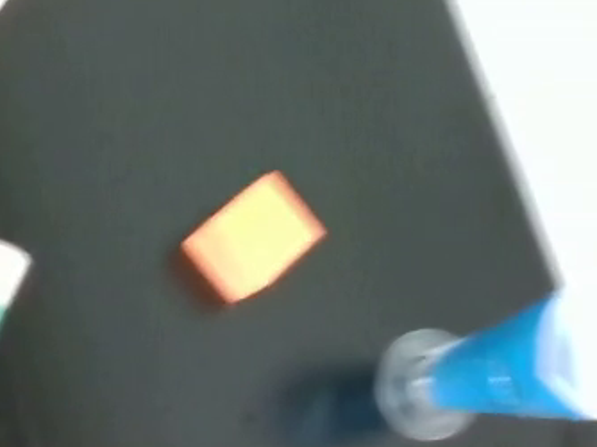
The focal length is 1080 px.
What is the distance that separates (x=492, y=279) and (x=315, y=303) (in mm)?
108

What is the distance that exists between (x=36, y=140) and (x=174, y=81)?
76 mm

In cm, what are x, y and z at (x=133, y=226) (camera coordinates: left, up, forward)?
(7.6, -0.1, 49.6)

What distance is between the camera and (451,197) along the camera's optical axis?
1.904 ft

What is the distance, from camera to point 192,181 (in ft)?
1.690

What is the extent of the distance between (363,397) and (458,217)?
0.380 feet

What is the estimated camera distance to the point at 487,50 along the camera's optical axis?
616 mm

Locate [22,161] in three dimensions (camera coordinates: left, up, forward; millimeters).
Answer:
(123, 28, 479)

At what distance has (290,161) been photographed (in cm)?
54.1

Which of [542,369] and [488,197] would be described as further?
[488,197]

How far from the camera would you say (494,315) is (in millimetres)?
575

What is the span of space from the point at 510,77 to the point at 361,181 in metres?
0.124

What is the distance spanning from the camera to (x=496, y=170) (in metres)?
0.598

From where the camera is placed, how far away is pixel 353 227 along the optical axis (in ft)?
1.801

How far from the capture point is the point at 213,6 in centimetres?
54.4

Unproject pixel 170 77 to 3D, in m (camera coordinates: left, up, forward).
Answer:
(0.062, 0.071, 0.523)

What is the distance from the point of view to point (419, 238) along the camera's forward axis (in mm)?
566

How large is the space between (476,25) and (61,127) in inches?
10.03

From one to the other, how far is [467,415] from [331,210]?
0.124m

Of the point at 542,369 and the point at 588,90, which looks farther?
the point at 588,90
